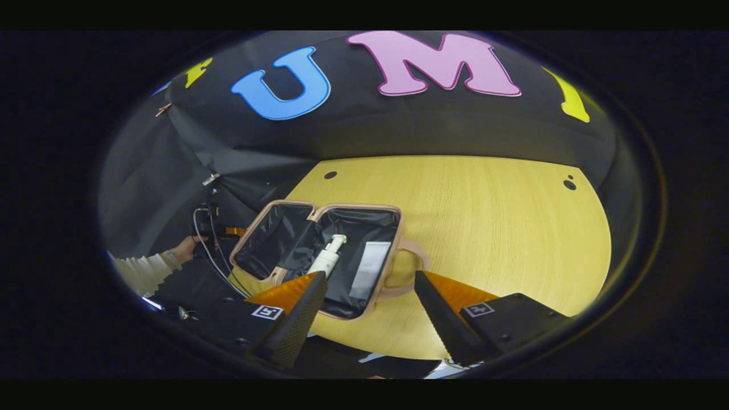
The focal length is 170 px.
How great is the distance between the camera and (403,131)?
1.476 feet

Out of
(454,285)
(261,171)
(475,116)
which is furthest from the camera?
(261,171)

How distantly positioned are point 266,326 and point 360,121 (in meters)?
0.55

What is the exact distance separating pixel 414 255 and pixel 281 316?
0.32 metres

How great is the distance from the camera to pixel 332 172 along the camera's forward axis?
667 mm

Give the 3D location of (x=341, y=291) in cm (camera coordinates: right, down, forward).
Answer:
(-4.9, 17.4, 33.0)

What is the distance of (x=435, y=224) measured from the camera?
38.9cm

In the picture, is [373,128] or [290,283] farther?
[373,128]

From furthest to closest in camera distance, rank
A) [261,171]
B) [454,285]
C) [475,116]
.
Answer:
[261,171] → [475,116] → [454,285]

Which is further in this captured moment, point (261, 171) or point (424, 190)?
point (261, 171)

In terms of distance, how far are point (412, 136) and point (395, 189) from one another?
205mm

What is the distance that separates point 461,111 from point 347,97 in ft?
1.01

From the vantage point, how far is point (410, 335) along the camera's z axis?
0.24m

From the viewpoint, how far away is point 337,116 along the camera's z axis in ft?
1.41

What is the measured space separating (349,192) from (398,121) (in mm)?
304

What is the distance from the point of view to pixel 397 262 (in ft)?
1.16

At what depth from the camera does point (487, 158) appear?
0.44 metres

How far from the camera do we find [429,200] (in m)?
0.44

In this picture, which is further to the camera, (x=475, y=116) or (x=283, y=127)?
(x=283, y=127)

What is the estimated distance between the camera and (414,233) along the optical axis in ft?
1.28

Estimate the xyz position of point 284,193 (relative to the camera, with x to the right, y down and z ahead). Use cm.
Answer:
(-41.9, -14.7, 81.9)

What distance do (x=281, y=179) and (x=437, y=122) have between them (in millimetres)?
721

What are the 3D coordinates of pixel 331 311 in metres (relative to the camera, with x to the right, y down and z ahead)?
(-0.065, 0.206, 0.284)
